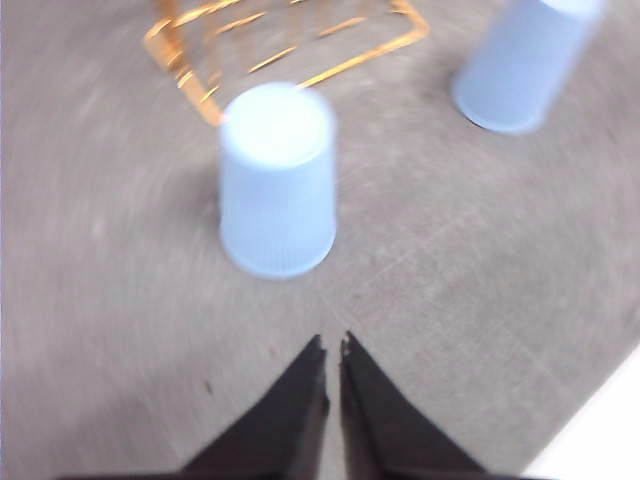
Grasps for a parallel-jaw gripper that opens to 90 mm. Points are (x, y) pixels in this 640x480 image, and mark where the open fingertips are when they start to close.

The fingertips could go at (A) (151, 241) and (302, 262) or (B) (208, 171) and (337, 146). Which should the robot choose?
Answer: B

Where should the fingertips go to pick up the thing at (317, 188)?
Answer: [[204, 174], [347, 171]]

